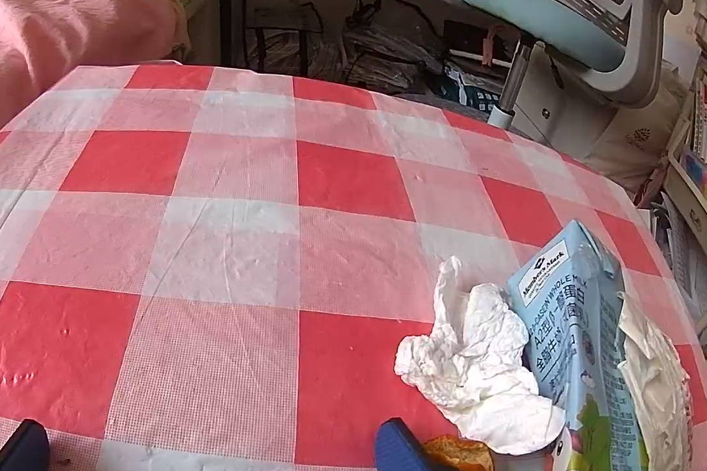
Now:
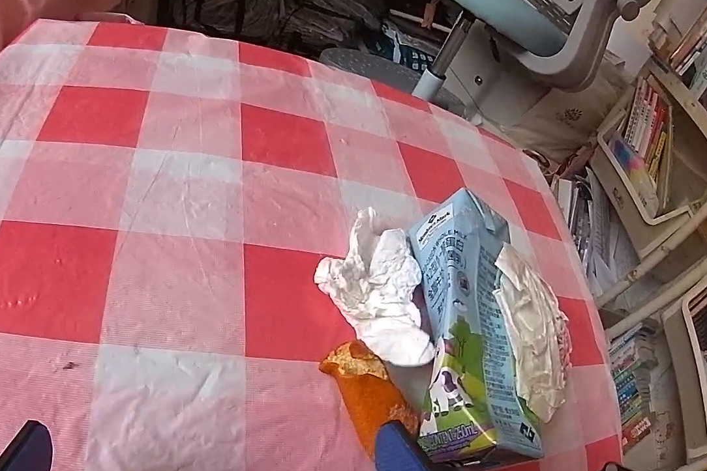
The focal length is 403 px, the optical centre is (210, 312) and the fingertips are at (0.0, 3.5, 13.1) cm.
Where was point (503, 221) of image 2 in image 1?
[616, 261]
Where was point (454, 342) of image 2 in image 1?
[582, 433]
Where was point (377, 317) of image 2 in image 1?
[482, 400]
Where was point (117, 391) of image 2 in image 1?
out of view
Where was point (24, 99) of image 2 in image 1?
[51, 147]
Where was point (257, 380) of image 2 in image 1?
out of view
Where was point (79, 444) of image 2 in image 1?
out of view
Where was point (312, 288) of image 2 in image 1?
[390, 374]
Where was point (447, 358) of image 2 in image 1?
[575, 457]
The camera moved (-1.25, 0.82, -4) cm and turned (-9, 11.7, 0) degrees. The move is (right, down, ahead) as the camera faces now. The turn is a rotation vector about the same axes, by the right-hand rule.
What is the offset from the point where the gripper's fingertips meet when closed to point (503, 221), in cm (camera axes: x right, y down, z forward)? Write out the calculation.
Match in image 1: (616, 261)
Lens distortion: too large to triangulate
Depth ≈ 15.4 cm
Right of the camera ≈ 14.2 cm
Down from the camera ≈ -4.4 cm
From the fingertips = (right, down, depth) - fingertips = (14.2, -4.4, 15.4) - (0.0, 3.5, 13.1) = (14.2, -7.9, 2.3) cm
Between the fingers? no
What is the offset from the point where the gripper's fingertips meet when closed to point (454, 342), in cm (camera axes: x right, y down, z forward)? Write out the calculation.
Match in image 1: (582, 433)
Lens distortion: too large to triangulate
Depth ≈ 13.2 cm
Right of the camera ≈ 9.2 cm
Down from the camera ≈ 1.2 cm
From the fingertips = (right, down, depth) - fingertips = (9.2, 1.2, 13.2) - (0.0, 3.5, 13.1) = (9.2, -2.3, 0.1) cm
Between the fingers? no
